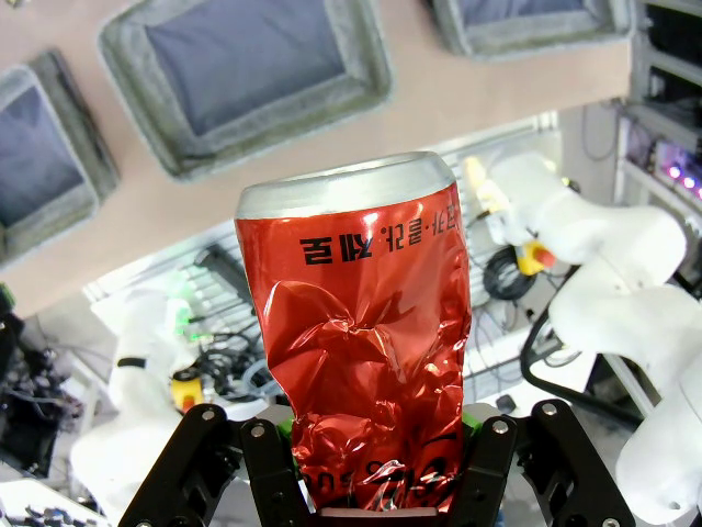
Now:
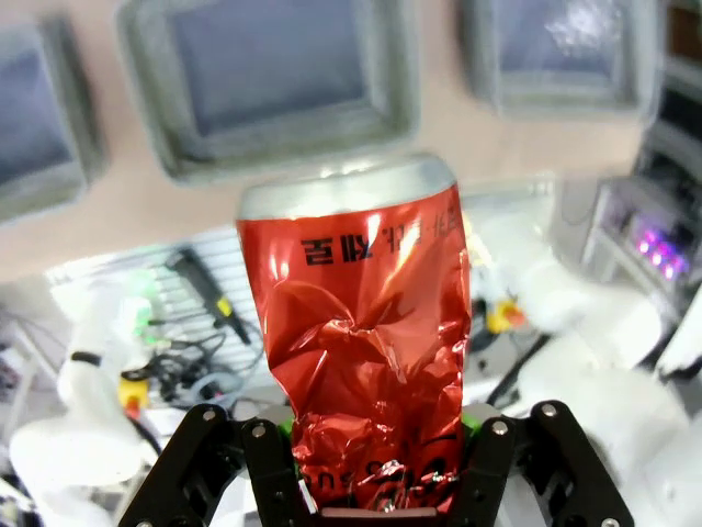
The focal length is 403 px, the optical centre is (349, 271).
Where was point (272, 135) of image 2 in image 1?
[263, 119]
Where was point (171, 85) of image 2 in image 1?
[160, 94]
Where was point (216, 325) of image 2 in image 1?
[254, 313]
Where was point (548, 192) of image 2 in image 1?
[554, 126]
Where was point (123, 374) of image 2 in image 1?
[175, 376]
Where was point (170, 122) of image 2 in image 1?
[166, 128]
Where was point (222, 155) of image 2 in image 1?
[218, 148]
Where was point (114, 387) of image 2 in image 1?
[164, 386]
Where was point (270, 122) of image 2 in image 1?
[258, 108]
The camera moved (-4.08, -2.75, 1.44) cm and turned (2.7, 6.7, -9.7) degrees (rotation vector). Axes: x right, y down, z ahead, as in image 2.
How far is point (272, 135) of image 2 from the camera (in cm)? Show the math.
In image 1: (263, 119)
Lens distortion: too large to triangulate
Depth by eye ≈ 45.8 cm
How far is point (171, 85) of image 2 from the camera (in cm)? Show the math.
In image 1: (160, 94)
Lens distortion: too large to triangulate
Depth by eye ≈ 38.9 cm
